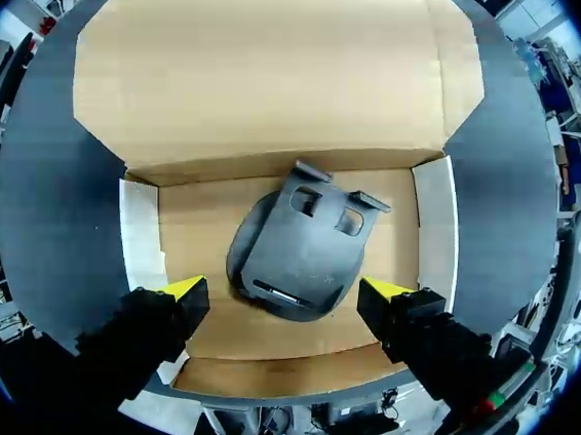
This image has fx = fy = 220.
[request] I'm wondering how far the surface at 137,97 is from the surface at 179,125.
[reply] approximately 3.0 cm
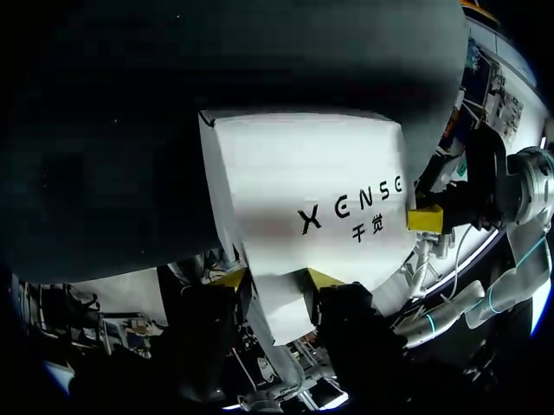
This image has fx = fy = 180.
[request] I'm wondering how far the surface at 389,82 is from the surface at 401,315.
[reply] approximately 536.2 cm
